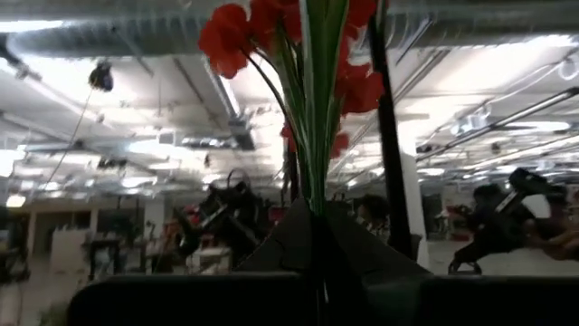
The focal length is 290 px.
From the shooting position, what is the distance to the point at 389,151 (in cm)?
70.2

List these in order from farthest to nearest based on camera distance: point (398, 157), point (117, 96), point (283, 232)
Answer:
point (117, 96)
point (398, 157)
point (283, 232)

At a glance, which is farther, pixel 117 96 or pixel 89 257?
pixel 89 257

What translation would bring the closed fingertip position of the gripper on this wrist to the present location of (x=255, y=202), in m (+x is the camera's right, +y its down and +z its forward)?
(-0.090, 0.064, 0.548)

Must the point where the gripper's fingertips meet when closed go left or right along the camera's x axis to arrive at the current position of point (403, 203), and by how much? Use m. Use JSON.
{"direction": "right", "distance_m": 0.251}

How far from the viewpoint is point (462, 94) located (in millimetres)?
3727

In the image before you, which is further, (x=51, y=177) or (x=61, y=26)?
(x=51, y=177)

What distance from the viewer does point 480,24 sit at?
7.040ft

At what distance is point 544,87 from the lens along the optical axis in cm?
351.3

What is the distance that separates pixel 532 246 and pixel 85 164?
235.08 inches

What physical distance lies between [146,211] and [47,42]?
3391 mm

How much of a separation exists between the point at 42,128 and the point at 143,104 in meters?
1.52

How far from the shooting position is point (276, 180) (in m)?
5.53

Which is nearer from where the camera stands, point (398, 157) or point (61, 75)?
point (398, 157)

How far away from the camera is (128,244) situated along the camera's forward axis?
4.92 m

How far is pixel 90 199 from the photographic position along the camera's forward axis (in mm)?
4897

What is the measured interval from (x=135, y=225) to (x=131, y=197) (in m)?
0.49

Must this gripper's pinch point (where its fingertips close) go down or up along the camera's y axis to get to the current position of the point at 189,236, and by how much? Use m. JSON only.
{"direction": "down", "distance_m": 0.121}

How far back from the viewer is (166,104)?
13.031 feet

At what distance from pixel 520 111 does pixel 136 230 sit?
6240 millimetres

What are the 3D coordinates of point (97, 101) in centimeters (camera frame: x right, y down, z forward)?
(-254.5, -83.3, 380.7)

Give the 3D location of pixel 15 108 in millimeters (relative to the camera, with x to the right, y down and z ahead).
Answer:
(-3454, -717, 3636)

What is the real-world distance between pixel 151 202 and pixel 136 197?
0.27 metres

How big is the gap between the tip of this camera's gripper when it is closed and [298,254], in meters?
0.04

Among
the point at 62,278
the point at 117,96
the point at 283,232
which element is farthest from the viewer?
the point at 62,278

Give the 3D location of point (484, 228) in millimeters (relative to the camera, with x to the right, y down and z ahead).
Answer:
(476, 156, 716)

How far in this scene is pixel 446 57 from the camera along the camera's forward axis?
303.1cm
